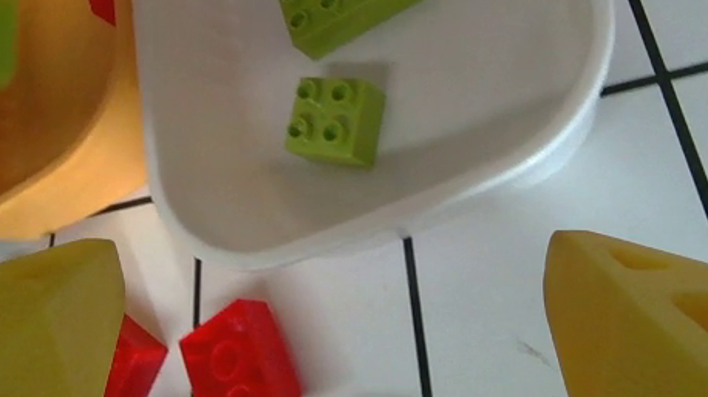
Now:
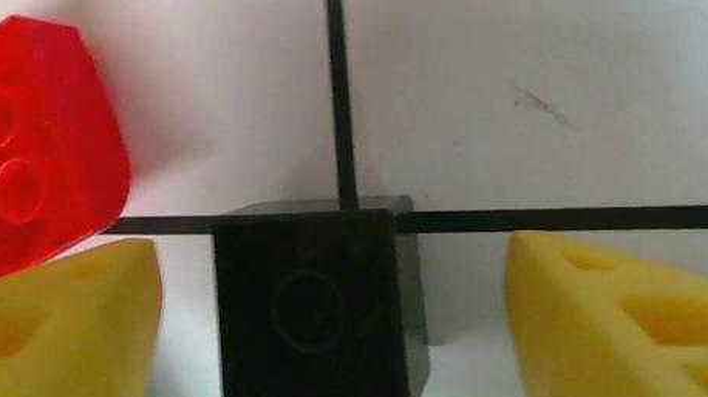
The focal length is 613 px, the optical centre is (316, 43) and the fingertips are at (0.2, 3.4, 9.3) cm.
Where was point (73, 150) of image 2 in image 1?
[272, 381]
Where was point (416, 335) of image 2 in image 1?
out of view
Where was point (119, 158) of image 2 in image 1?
[294, 386]
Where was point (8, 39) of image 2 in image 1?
[234, 312]
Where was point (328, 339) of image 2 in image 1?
out of view
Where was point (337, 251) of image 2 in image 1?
out of view
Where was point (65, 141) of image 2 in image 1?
[267, 375]
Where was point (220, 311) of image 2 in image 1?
out of view
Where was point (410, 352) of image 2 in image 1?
out of view
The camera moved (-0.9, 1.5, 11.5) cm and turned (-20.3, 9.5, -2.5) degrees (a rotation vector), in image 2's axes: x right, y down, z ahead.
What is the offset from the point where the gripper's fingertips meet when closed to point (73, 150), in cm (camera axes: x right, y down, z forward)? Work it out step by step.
Same point in image 1: (272, 381)
Lens distortion: small
Corrected for the turn = (272, 381) rotated by (20.3, -9.5, 2.5) degrees = (169, 136)
Parallax in x = 169 - 73 = 96 px
Pixels from centre = 169 - 316 = -147 px
Depth = (focal length * move right - pixels from centre * move ahead) / parallax = (613 * (-0.9) - (-147) * 11.5) / 96 = (-551.7 - (-1690.5)) / 96 = 1138.8 / 96 = 11.9 cm
Right of the camera = (x - centre x) * depth / focal length = (73 - 316) * 11.9 / 613 = -4.7 cm
Down from the camera = (y - centre y) * depth / focal length = (150 - 43) * 11.9 / 613 = 2.1 cm
Offset = (right, down, depth) - fingertips = (-4.7, 2.1, 11.9) - (0.2, 3.4, 9.3) = (-4.9, -1.3, 2.6) cm
Between the fingers? no
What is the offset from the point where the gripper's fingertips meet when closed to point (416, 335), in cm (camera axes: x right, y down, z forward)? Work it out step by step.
Same point in image 1: out of view, so can't triangulate
Depth by eye: about 10.1 cm
Right of the camera = (x - centre x) * depth / focal length = (416 - 316) * 10.1 / 613 = 1.6 cm
Down from the camera = (y - centre y) * depth / focal length = (335 - 43) * 10.1 / 613 = 4.8 cm
Offset = (right, down, depth) - fingertips = (1.6, 4.8, 10.1) - (0.2, 3.4, 9.3) = (1.4, 1.4, 0.8) cm
Between the fingers? maybe
